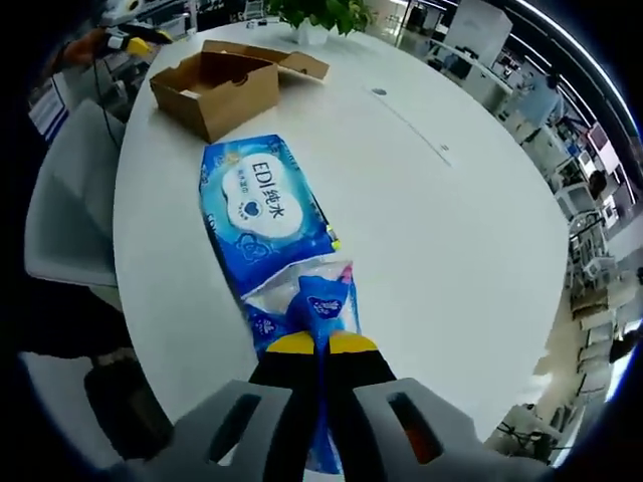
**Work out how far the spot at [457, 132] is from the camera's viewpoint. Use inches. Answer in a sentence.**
It's about 15.5 inches away.

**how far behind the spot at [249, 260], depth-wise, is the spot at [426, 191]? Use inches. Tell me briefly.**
Just about 4.4 inches.

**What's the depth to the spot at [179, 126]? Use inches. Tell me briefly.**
Roughly 11.7 inches.

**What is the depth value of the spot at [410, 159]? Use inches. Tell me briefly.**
Roughly 12.5 inches from the viewpoint.

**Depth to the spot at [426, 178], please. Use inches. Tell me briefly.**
About 11.9 inches.

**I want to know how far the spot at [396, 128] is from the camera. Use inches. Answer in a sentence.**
That's 13.7 inches.

